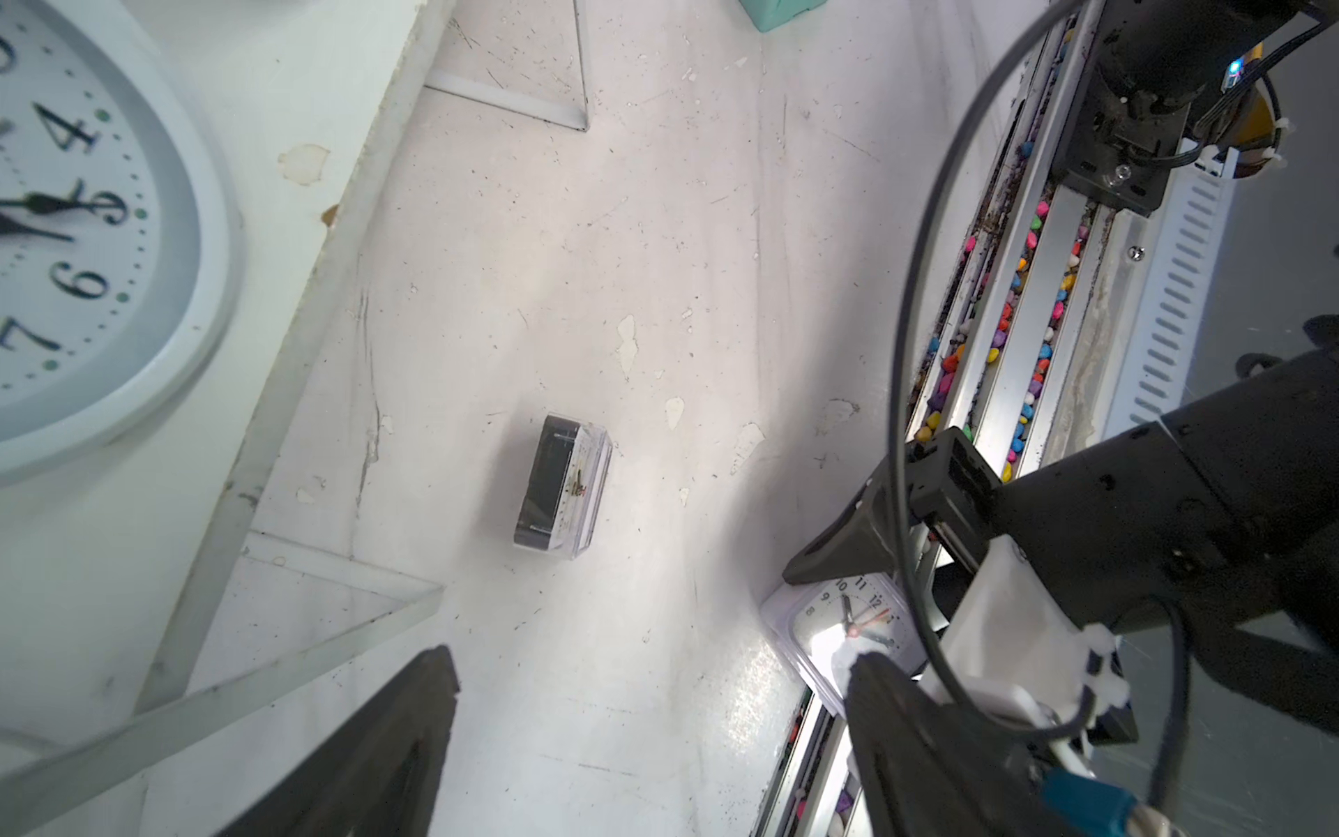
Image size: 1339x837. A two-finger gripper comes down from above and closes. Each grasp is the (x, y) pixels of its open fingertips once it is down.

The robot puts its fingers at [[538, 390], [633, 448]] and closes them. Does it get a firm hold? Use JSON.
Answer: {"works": false, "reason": "blocked"}

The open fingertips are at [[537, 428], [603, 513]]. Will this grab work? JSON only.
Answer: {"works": false, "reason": "blocked"}

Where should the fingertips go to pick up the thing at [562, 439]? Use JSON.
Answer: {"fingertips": [[545, 577], [590, 399]]}

